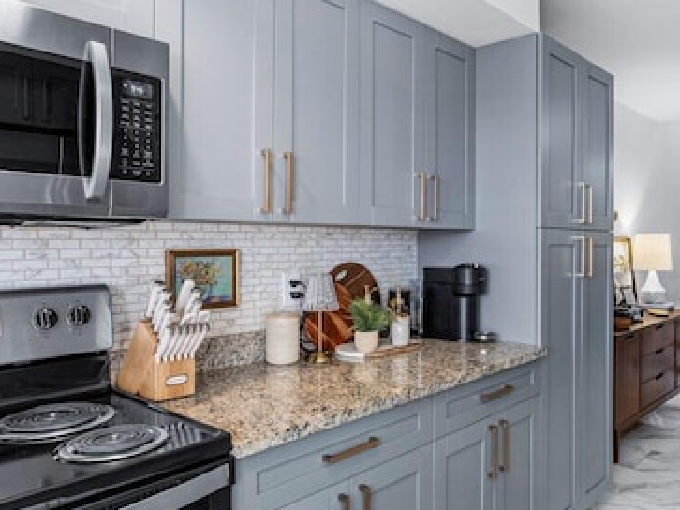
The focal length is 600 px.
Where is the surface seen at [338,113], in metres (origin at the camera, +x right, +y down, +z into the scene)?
(0.00, -0.48, 2.07)

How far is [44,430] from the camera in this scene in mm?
1394

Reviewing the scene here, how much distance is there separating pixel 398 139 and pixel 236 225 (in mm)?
685

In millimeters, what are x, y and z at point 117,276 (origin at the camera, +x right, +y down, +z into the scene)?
(-656, 66, 1890)

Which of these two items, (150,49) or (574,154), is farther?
(574,154)

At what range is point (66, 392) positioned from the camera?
169 centimetres

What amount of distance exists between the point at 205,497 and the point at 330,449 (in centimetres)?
39

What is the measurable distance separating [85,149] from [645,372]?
12.2 ft

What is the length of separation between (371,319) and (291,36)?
3.40 ft

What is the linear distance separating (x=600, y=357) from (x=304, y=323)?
1.56 m

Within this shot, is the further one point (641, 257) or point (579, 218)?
point (641, 257)

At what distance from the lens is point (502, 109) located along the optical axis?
8.36ft

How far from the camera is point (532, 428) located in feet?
7.78

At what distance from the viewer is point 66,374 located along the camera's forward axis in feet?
5.59

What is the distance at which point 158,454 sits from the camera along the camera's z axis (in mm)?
1211

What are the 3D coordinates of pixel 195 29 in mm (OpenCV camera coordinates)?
(-386, -620, 1713)

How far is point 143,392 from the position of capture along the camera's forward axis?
168 centimetres

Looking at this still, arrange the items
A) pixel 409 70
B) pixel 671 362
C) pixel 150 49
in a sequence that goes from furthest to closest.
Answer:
pixel 671 362, pixel 409 70, pixel 150 49

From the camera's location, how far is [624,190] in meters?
4.91

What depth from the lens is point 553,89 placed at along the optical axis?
8.19 ft

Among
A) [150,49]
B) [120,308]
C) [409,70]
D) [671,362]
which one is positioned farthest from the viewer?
[671,362]

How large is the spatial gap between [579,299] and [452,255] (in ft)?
2.08

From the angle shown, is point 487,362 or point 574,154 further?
point 574,154
